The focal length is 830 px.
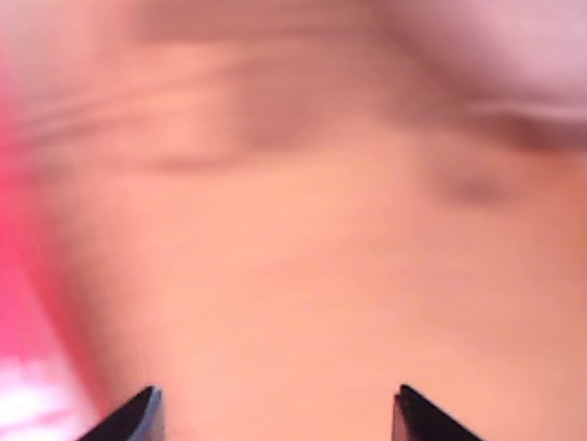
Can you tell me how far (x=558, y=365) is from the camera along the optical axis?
0.911 ft

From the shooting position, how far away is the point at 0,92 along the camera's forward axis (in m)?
0.267

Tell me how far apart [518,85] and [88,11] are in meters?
0.139

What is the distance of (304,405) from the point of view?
0.907ft

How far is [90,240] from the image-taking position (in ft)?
0.889

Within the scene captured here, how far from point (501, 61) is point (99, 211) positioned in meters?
0.138

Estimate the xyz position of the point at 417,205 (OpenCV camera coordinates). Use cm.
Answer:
(4.0, -0.5, 27.2)

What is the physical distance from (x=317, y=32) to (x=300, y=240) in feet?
0.221

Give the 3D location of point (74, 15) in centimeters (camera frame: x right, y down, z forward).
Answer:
(-7.0, -6.6, 26.6)

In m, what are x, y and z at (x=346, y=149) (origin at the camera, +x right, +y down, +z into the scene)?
(0.017, -0.023, 0.270)

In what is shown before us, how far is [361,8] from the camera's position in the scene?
26.7 cm

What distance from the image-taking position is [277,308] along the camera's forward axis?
0.898ft

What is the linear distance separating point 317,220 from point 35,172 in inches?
3.67

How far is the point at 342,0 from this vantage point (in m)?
0.267

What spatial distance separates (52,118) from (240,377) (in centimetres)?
10.5

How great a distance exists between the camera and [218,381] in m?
0.275

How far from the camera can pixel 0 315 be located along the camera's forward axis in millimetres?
269

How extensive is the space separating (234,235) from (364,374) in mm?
63
